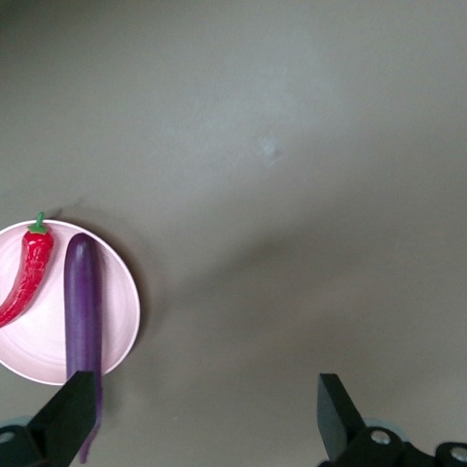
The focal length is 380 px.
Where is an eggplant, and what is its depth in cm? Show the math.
Pixel: (81, 272)
Edges: (66, 348), (101, 348)
Size in pixels = 101 − 66 = 35 px
True size ≈ 3.6 cm
Distance from the camera = focal length × true size ÷ size in pixels = 380 × 3.6 ÷ 35 = 39.1 cm
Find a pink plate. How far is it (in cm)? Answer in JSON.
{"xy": [29, 345], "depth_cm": 45.4}
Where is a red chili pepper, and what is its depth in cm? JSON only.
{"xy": [38, 240], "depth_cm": 39.7}
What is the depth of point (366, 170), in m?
0.401
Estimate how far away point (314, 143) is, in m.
0.397
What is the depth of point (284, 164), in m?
0.403
